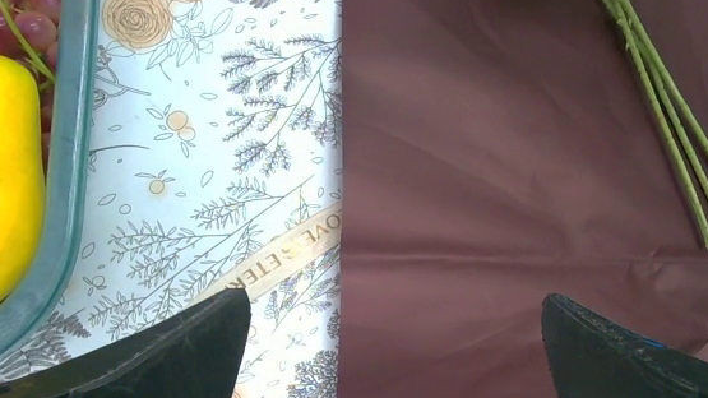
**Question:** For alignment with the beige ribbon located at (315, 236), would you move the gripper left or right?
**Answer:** left

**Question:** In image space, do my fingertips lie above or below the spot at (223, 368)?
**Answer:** above

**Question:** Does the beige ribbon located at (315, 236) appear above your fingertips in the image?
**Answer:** yes

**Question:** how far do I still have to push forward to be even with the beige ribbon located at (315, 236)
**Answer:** about 12.6 centimeters

